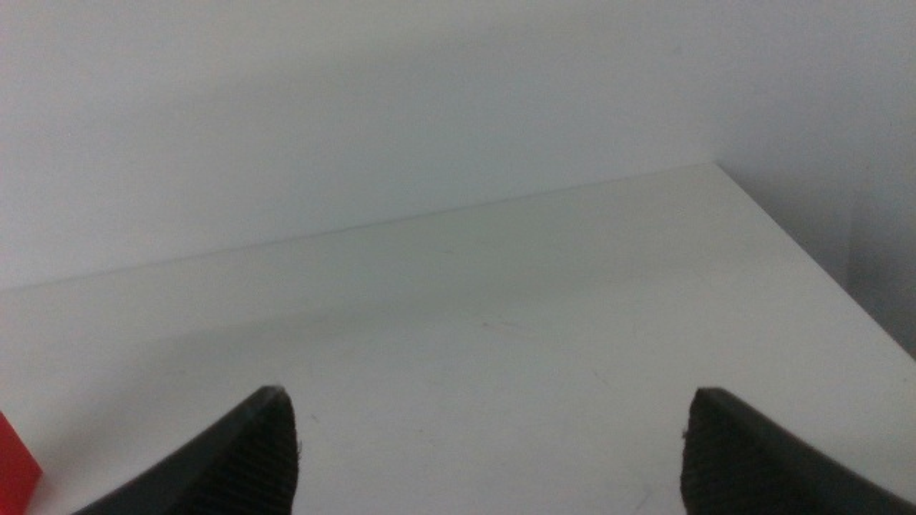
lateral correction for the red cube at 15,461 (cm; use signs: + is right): -27
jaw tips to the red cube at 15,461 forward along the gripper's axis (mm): 218
